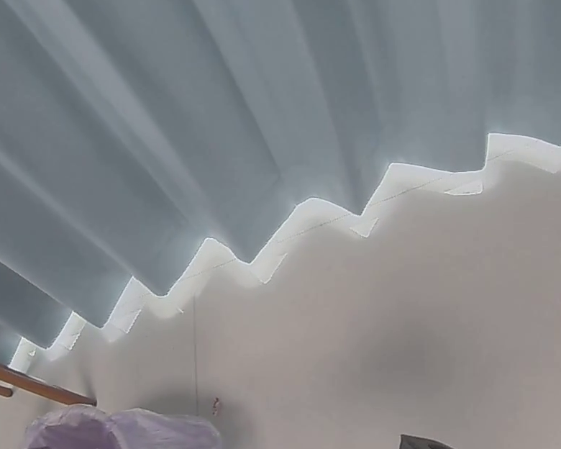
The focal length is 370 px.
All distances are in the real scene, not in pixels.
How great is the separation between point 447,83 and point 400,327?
370 mm

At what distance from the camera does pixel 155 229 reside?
66.9 cm

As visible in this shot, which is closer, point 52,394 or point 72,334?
point 52,394

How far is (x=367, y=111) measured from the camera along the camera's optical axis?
58.7 cm

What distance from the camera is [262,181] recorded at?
25.63 inches

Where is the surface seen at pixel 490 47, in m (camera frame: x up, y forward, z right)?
(0.264, 0.506, 0.315)

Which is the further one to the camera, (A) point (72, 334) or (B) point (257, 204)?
(A) point (72, 334)

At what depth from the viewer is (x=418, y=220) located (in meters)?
0.660

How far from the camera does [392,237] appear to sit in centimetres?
65.7

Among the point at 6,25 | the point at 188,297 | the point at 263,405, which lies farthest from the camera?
the point at 188,297

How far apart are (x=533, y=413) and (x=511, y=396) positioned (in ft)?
0.122

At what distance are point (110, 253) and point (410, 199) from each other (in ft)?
1.827

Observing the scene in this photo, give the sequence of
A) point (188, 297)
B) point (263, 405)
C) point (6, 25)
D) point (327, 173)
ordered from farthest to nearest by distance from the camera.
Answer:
point (188, 297), point (327, 173), point (263, 405), point (6, 25)

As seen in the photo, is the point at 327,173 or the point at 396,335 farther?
the point at 327,173

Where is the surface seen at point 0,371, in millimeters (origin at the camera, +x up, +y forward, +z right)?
(-239, 491, -468)

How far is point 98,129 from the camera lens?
0.538 meters

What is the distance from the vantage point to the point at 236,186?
604 mm

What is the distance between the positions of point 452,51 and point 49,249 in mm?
750

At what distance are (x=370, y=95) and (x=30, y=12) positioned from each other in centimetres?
50.0

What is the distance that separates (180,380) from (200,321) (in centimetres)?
12.1

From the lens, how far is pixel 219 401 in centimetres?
56.9

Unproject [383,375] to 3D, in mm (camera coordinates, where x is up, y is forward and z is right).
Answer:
(-213, 508, 153)

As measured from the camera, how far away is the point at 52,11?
1.070 ft
